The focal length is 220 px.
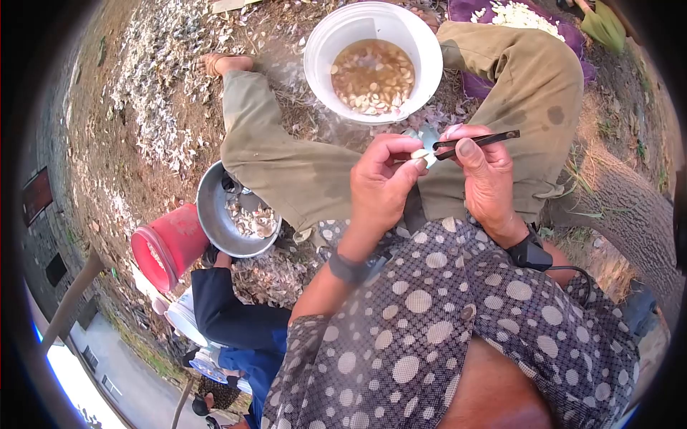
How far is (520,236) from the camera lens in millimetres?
236

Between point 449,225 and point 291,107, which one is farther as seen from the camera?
point 291,107

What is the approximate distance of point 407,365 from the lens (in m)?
0.152

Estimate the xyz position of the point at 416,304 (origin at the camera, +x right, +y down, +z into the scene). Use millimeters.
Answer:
(59, 82, 201)

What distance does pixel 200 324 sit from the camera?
0.552 meters

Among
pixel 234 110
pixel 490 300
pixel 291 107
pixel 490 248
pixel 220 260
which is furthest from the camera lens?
pixel 220 260

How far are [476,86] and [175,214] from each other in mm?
1271

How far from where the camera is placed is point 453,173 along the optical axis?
1.134ft

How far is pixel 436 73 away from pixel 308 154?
309 mm

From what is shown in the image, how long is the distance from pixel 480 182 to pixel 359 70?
0.522 m

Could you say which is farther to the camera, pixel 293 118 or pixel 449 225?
pixel 293 118

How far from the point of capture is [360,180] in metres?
0.257

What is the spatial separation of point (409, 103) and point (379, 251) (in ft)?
1.293

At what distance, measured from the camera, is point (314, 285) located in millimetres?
335

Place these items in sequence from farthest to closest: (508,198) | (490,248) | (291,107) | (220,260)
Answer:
(220,260) > (291,107) > (490,248) > (508,198)

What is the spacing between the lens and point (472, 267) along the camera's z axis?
0.225 meters

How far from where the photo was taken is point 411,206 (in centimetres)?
33.1

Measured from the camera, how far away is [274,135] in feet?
1.401

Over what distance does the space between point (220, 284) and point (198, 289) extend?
0.094m

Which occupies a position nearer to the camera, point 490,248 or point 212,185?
point 490,248

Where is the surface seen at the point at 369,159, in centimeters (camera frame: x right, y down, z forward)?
(1.5, -7.1, 24.7)

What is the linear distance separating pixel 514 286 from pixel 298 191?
377 mm

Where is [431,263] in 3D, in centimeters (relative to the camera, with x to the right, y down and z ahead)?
(8.6, 4.8, 23.7)
